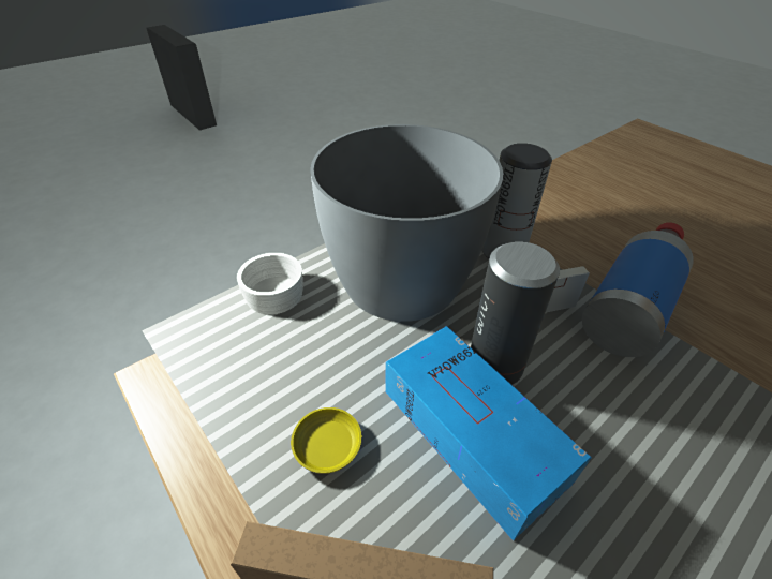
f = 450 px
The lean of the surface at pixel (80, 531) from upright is 90 degrees.
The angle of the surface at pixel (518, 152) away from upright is 90 degrees.
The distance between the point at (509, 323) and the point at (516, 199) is 178 mm.
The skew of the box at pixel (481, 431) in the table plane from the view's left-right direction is 54 degrees.
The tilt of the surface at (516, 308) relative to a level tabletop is 90 degrees.
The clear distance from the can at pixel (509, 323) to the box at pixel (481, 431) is 7 mm.
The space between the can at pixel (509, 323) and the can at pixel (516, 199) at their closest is 125 mm.
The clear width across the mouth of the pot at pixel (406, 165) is 173 mm.
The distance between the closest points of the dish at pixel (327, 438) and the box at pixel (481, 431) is 41 mm.
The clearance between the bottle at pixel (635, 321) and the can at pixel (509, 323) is 70 mm.
